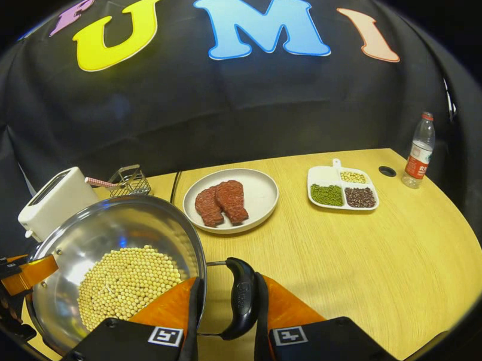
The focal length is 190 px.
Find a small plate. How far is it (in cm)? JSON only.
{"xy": [261, 187], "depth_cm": 45.1}
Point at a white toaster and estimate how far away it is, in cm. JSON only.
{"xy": [66, 195], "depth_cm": 33.7}
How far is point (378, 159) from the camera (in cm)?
46.8
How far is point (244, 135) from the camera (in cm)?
55.2
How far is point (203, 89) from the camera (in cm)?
45.7
